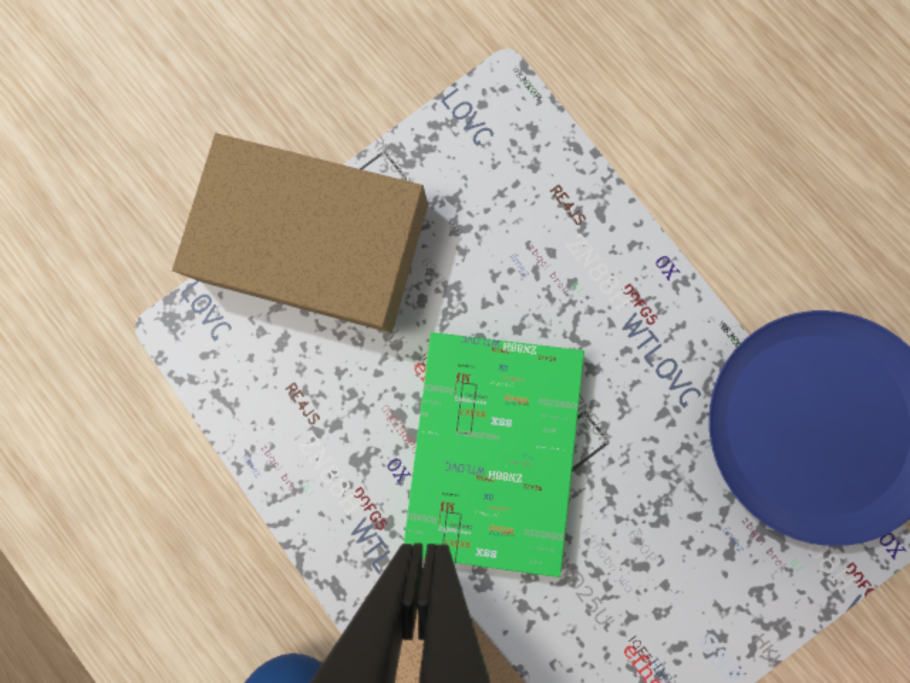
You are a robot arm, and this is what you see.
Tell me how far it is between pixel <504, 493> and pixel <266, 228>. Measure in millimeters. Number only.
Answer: 234
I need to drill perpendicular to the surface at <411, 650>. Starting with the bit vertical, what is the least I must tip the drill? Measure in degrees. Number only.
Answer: 0
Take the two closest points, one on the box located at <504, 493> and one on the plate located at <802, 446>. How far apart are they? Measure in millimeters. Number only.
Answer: 87
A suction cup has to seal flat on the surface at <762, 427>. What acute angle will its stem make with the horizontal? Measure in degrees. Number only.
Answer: 90
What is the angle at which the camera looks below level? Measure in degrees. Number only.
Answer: 85
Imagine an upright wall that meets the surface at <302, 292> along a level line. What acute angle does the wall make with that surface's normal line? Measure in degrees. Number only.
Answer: 0
